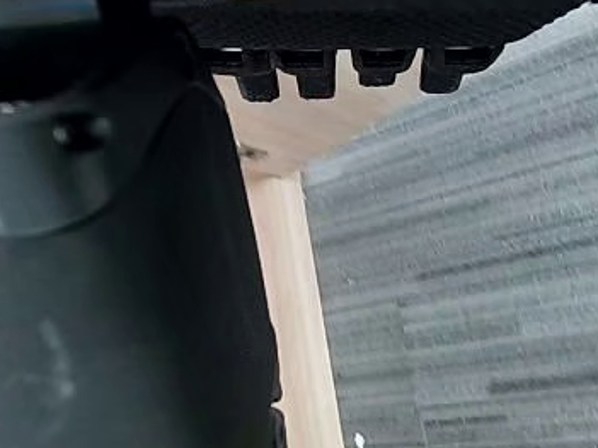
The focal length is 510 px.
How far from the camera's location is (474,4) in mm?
61

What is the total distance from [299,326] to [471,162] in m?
0.314

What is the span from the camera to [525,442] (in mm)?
563

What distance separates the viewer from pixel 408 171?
65.5 centimetres

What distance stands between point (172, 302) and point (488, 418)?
61.9 cm

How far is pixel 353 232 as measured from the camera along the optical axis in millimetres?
700

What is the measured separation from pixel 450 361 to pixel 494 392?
61 mm

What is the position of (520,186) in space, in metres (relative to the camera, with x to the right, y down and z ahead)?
(0.257, -0.044, 0.572)

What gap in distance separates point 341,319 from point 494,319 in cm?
21.0

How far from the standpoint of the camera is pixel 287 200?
732 millimetres

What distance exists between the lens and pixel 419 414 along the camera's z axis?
25.05 inches

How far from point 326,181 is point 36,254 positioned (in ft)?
2.245

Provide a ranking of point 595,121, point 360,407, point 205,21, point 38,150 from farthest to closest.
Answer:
point 360,407 > point 595,121 > point 205,21 > point 38,150

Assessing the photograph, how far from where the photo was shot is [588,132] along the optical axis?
1.741ft

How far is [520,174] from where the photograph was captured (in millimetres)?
572

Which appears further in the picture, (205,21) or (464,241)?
(464,241)

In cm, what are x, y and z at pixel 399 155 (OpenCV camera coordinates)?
(13.2, -9.0, 66.3)

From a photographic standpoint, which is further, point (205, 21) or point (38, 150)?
point (205, 21)

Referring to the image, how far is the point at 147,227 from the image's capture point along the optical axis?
54mm

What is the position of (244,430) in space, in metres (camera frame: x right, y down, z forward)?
(-0.007, 0.027, 0.070)

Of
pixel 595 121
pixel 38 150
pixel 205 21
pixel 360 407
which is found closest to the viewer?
pixel 38 150
